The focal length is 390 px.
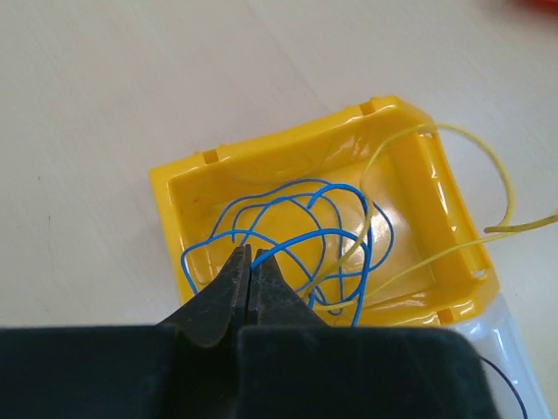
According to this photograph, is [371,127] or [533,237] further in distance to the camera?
[533,237]

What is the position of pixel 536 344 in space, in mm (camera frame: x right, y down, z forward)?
(173, 90, 258)

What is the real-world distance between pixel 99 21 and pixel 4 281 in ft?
0.704

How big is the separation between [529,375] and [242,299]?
25.1 cm

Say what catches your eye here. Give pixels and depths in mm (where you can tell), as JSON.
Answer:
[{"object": "yellow bin", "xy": [163, 208], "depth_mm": 199}, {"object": "yellow wire", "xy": [524, 224]}, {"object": "thin blue wire", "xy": [370, 258]}]

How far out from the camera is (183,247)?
7.75 inches

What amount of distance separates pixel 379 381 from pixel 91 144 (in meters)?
0.304

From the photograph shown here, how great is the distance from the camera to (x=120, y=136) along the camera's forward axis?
288mm

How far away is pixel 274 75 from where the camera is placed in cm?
29.7

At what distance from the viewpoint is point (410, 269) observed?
265 millimetres

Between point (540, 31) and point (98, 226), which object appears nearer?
point (98, 226)

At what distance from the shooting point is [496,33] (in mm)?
302

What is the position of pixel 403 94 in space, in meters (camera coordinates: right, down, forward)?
(0.094, -0.087, 0.293)

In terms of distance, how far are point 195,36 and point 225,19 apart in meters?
0.028

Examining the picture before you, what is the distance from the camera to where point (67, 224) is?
0.904 ft

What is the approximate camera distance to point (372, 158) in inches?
10.68

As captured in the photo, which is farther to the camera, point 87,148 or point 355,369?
point 87,148

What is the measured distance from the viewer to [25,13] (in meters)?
0.309
